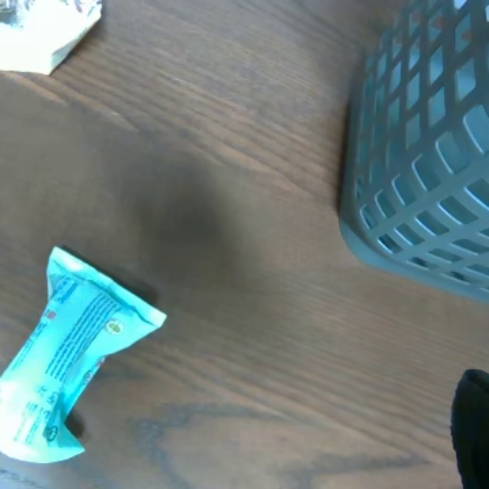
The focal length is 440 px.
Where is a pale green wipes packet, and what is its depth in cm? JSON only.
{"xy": [97, 318], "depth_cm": 25.9}
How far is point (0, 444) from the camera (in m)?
0.24
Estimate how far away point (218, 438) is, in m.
0.29
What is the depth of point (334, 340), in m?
0.34
